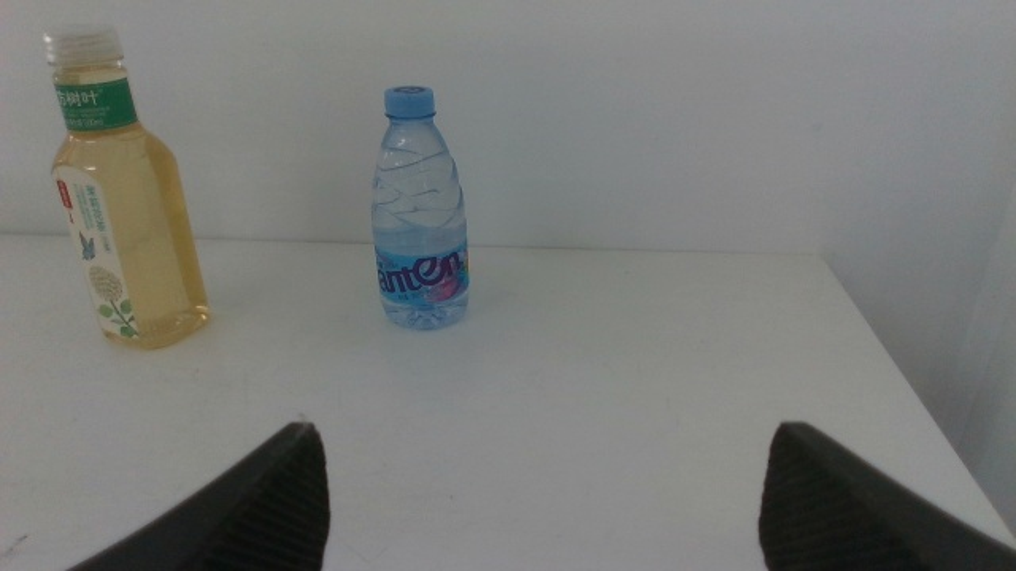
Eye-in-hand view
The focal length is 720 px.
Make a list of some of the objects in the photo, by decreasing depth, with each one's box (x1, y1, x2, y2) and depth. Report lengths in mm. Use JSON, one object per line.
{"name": "clear plastic water bottle", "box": [371, 86, 470, 330], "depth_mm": 481}
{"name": "yellow tea bottle", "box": [44, 27, 208, 349], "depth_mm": 447}

